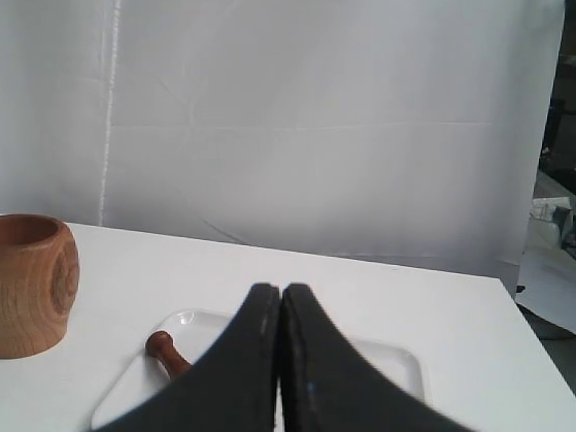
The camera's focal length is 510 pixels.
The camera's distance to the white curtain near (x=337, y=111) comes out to 771 mm.
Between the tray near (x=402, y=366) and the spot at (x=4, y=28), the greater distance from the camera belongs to the spot at (x=4, y=28).
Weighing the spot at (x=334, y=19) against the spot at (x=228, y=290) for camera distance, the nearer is the spot at (x=228, y=290).
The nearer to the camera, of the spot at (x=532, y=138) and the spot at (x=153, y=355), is the spot at (x=153, y=355).
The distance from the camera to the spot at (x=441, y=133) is 768 mm.
